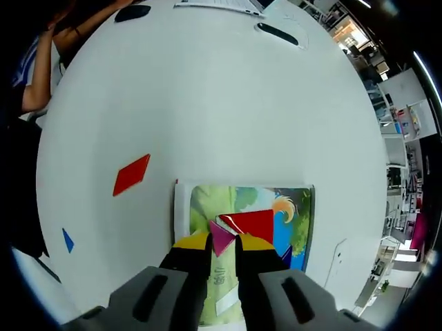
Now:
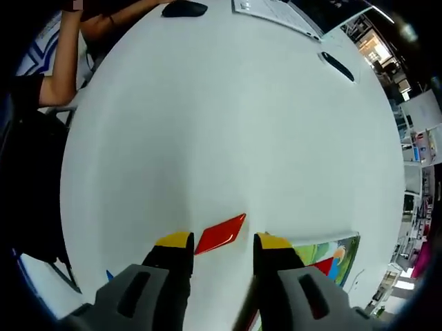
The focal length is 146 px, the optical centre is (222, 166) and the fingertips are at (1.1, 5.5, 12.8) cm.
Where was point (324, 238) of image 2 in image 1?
[254, 186]
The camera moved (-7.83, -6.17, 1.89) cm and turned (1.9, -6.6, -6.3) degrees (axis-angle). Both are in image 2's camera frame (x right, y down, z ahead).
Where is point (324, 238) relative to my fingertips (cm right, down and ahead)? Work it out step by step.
Match in image 1: (254, 186)
Lens distortion: too large to triangulate
Estimated depth ≈ 13.9 cm
Right of the camera ≈ 13.4 cm
Down from the camera ≈ 9.5 cm
Offset = (right, down, depth) - fingertips = (13.4, 9.5, 13.9) - (1.1, 5.5, 12.8) = (12.3, 4.0, 1.1) cm
Would the fingertips close on that exact spot? no
